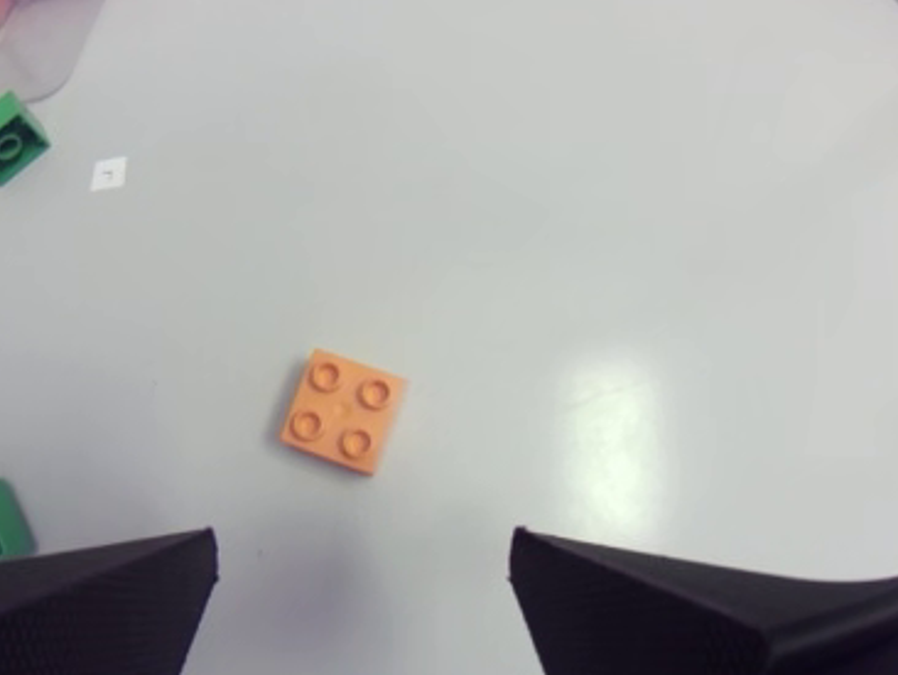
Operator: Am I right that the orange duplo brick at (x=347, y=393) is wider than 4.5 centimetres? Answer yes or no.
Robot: no
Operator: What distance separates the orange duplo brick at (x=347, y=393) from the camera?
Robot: approximately 17.1 centimetres
